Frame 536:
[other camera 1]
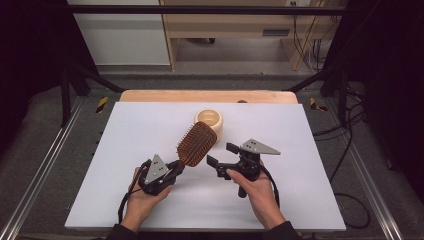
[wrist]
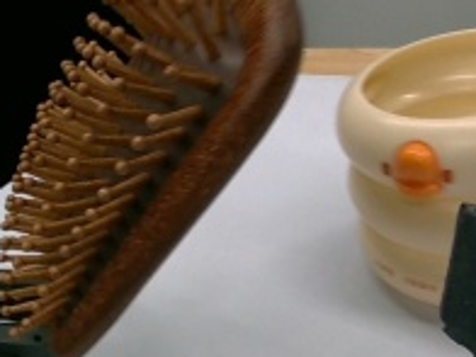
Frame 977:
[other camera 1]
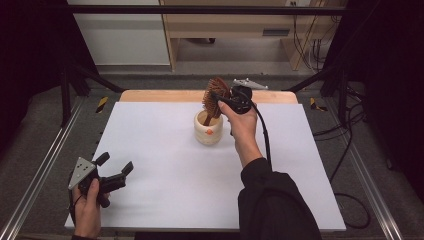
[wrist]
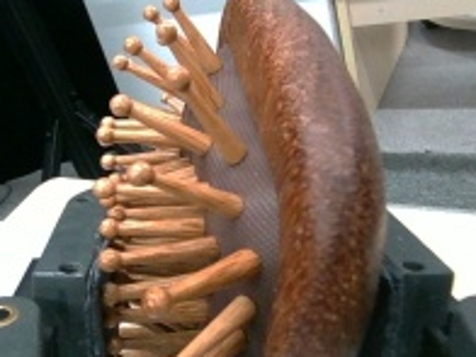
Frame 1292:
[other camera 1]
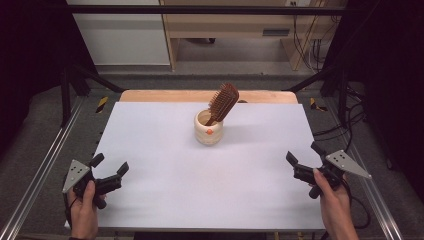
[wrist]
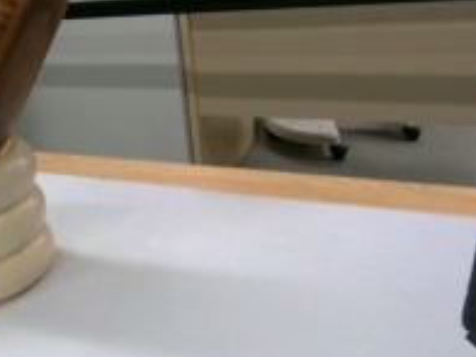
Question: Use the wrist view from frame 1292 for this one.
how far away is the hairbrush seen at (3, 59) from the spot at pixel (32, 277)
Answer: 15.8 centimeters.

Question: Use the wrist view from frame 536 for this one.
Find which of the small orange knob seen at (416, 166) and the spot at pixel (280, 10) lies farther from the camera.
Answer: The small orange knob seen at (416, 166).

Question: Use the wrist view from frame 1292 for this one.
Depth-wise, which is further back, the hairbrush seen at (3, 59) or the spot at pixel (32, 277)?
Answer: The spot at pixel (32, 277).

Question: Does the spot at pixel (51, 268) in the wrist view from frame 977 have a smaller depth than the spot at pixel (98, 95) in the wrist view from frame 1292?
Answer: Yes.

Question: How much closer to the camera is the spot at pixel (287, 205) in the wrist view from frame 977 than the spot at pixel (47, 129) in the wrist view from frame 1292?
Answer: 170.8 centimeters.

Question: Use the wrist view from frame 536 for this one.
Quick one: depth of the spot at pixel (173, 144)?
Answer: 12.5 centimeters.

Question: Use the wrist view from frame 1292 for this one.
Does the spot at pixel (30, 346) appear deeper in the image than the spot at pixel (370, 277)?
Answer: No.

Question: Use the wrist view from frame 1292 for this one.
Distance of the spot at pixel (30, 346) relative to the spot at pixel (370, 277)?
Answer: 22.2 centimeters.

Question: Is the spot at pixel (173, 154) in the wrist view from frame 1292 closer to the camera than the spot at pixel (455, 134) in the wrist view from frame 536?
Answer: No.

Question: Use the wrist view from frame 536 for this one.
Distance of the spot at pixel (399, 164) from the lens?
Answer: 21.0 centimeters.

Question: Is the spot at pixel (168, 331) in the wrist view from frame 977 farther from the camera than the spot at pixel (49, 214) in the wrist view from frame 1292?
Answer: No.

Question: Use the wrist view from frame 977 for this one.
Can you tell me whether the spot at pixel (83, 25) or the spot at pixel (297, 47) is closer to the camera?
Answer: The spot at pixel (297, 47).

